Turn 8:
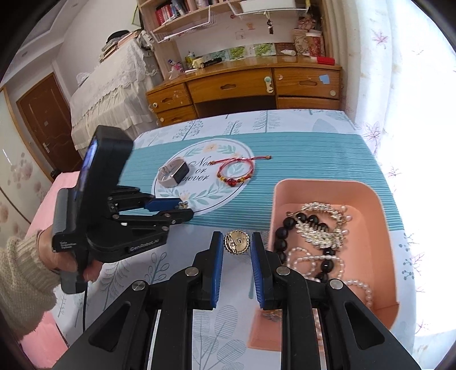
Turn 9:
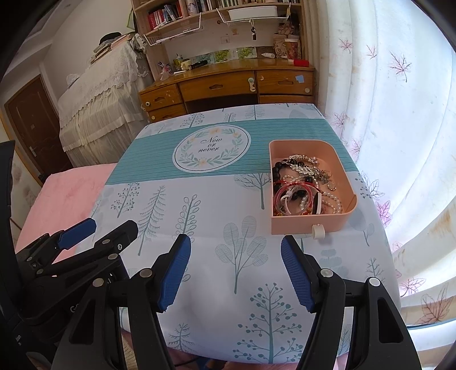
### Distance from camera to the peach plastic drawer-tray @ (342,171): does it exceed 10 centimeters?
Yes

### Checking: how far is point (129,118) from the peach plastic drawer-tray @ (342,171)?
Around 140.6 centimeters

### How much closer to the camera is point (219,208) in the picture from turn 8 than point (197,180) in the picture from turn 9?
10.5 centimeters

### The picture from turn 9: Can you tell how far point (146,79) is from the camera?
Around 107.4 centimeters

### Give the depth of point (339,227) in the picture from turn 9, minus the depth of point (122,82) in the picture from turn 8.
-66.7 centimeters

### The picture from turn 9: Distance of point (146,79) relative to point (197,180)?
Around 135.2 centimeters

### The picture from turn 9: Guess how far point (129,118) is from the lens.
Around 106.8 centimeters

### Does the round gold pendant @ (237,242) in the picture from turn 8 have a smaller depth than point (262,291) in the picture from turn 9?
Yes

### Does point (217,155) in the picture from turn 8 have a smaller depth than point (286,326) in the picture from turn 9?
No

